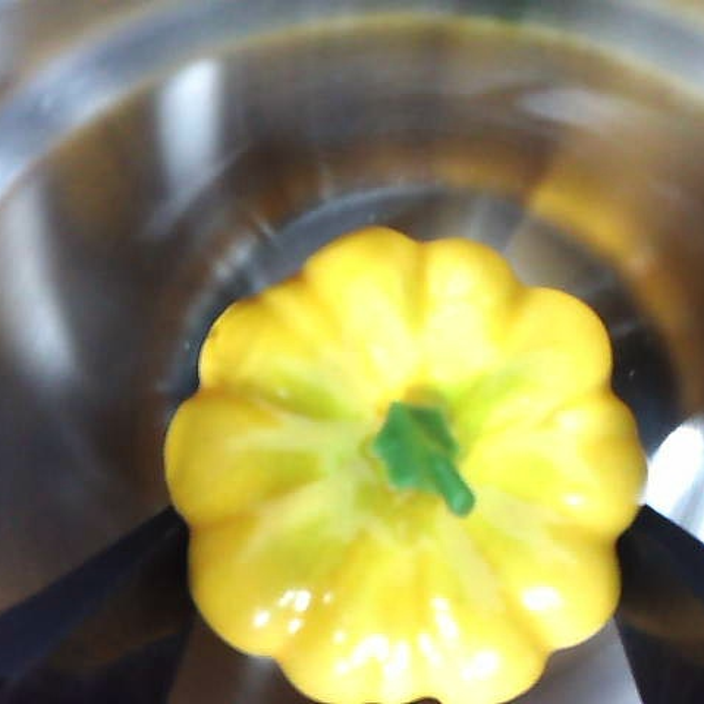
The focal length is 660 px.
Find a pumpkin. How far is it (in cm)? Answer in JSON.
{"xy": [404, 456], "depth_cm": 8.6}
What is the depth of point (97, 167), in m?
0.12
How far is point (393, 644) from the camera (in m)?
0.09
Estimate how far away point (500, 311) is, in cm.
9.8
